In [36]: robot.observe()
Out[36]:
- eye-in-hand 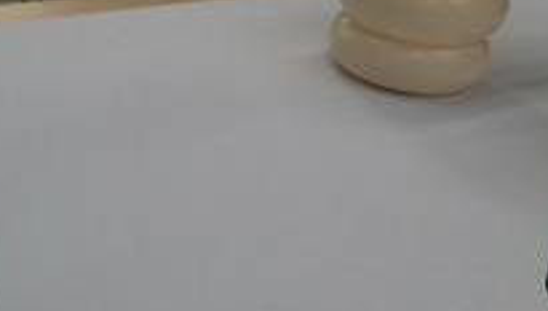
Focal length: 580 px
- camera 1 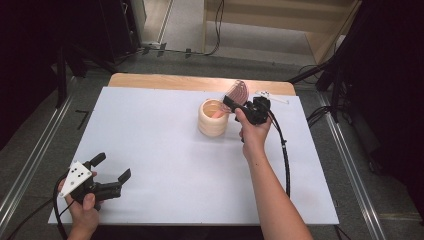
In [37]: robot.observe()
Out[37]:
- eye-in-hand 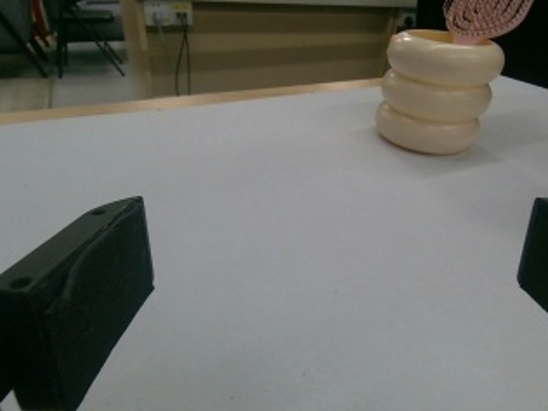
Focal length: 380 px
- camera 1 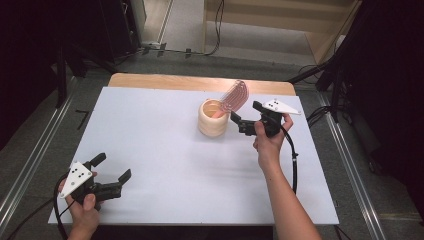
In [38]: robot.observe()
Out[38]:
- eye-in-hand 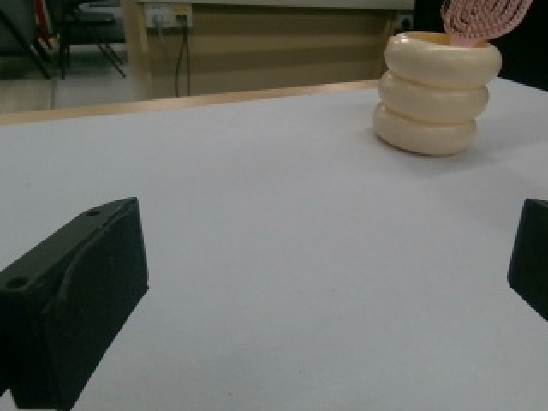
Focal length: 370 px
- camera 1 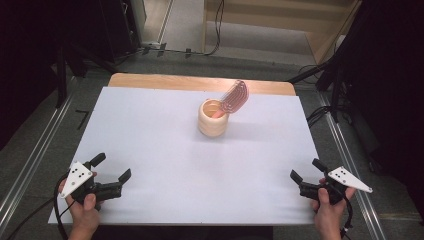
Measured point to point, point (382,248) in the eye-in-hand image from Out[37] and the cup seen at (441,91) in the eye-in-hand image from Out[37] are 17.3 cm apart.
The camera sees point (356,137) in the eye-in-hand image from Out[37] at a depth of 38.3 cm.
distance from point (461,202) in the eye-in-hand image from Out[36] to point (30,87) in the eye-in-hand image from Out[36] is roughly 23.8 cm
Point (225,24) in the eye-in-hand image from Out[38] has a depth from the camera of 149.0 cm.
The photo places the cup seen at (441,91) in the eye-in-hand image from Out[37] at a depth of 32.2 cm.
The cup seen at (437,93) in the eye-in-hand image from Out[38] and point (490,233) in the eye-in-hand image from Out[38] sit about 13.7 cm from each other.
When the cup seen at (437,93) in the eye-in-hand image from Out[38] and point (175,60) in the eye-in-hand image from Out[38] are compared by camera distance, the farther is point (175,60) in the eye-in-hand image from Out[38].
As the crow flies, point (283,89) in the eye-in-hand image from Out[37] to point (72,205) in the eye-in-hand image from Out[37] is 38.5 cm.
